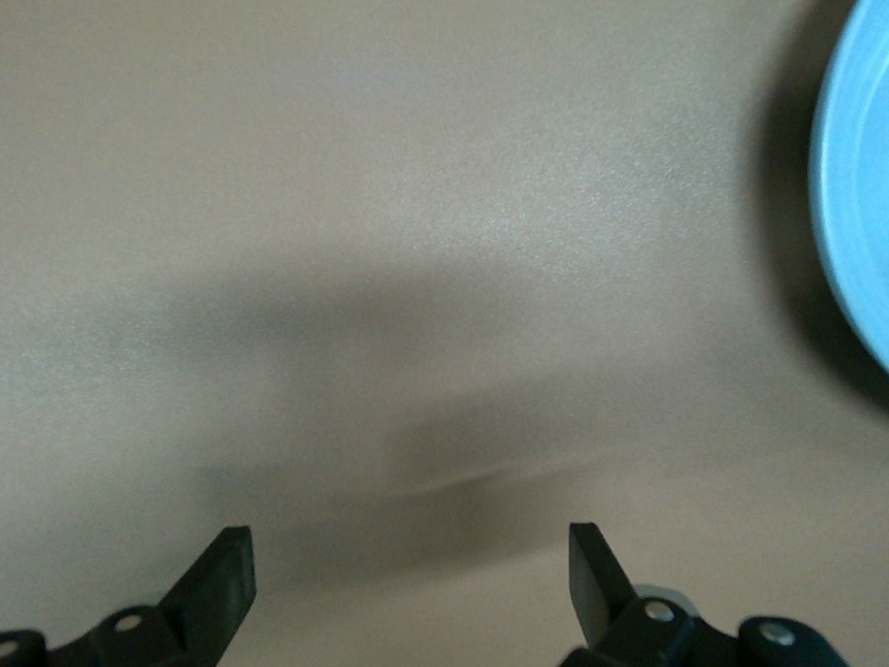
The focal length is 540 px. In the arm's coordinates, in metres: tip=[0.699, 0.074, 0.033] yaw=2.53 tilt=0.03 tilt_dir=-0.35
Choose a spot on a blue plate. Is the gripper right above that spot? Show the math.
Blue plate: at (850, 139)
Spot straight below the gripper: (420, 485)
Error right in the image ~ 0.141 m
Error up in the image ~ 0.119 m
Image right, in the arm's axes = (cos(yaw), sin(yaw)) = (cos(2.53), sin(2.53)) = (-0.819, 0.574)
Image up, in the arm's axes = (-sin(yaw), cos(yaw)) = (-0.574, -0.819)
Move = error right * image right + error up * image up = 0.141 * (-0.819, 0.574) + 0.119 * (-0.574, -0.819) = (-0.184, -0.017) m
Target = tip + move = (0.699, 0.074) + (-0.184, -0.017) = (0.515, 0.057) m
Length of the move = sqrt((-0.184)**2 + (-0.017)**2) = 0.185 m
Lined up (within 0.02 m)? 0.185 >= 0.02, so no
